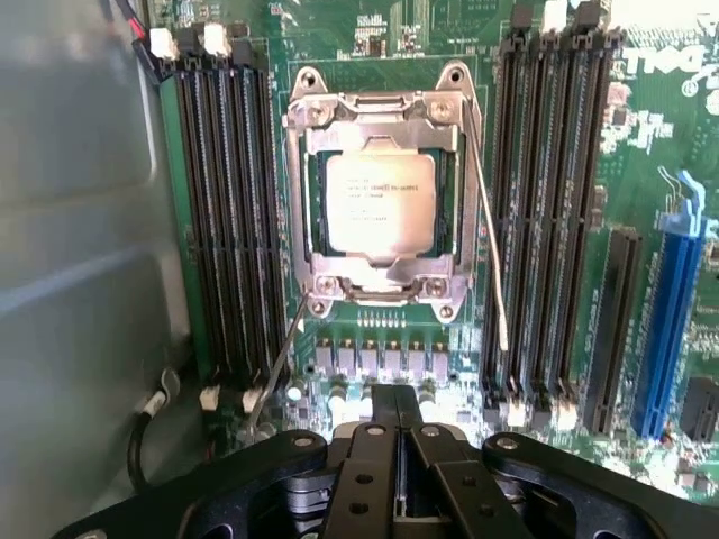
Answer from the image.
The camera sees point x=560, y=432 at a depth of 20.4 centimeters.
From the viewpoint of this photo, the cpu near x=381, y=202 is 17.5 centimeters away.
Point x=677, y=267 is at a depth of 16.6 centimeters.
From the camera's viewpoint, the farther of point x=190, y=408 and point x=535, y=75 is point x=190, y=408.
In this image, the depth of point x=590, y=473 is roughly 8.8 centimeters.
